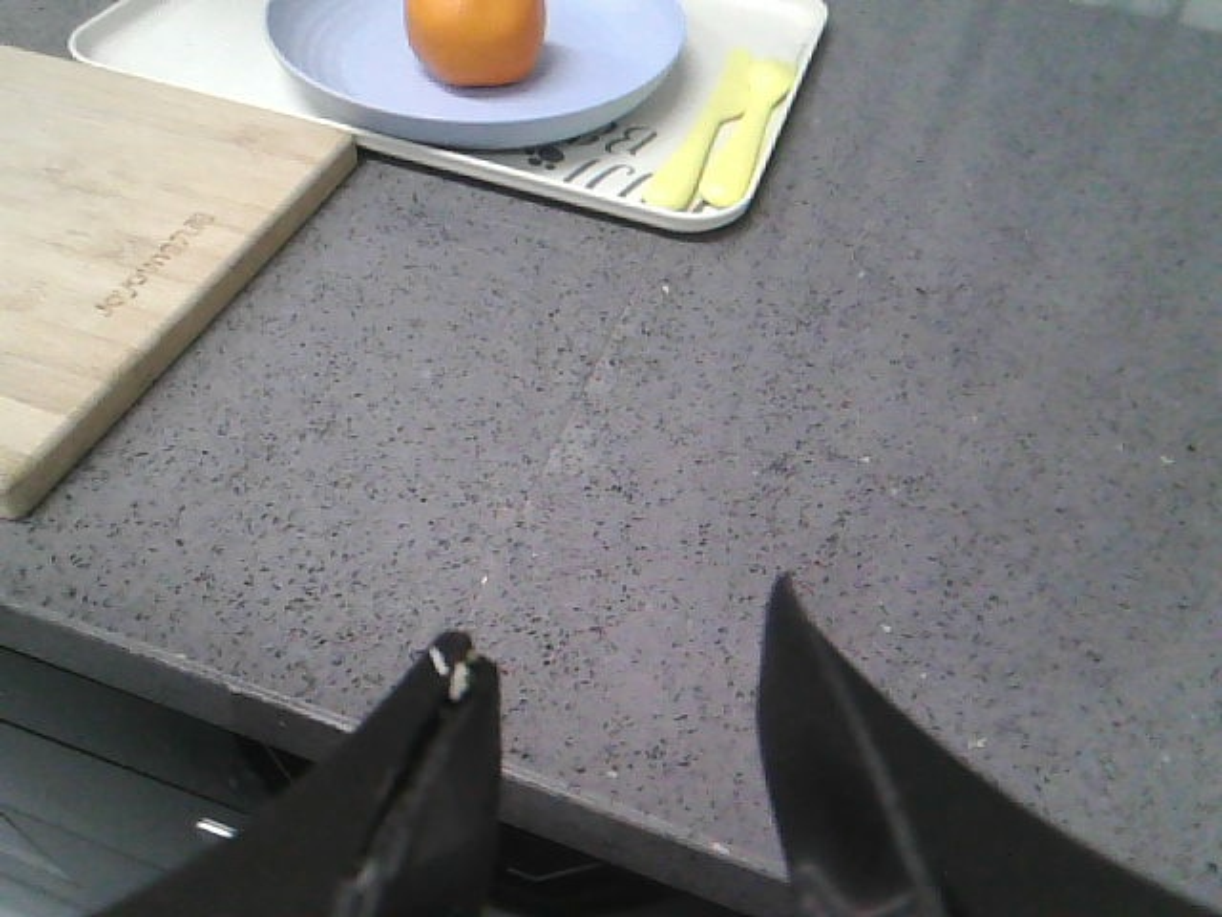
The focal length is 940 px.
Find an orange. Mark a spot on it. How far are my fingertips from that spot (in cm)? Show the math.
Where the fingertips would meet: pixel (629, 694), depth ≈ 11.7 cm
Orange: pixel (472, 42), depth ≈ 48.4 cm
Ahead = object depth - fingertip depth = 48.4 - 11.7 = 36.7 cm
Right of the fingertips ≈ -7.1 cm
Down from the fingertips ≈ -23.3 cm
Straight-line distance = √(ahead² + right² + down²) = √(36.7² + (-7.1)² + (-23.3)²) = 44.0 cm
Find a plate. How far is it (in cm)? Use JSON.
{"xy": [608, 48], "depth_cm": 56.0}
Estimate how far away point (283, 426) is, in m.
0.361
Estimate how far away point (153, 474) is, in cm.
34.5
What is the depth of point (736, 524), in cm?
33.7
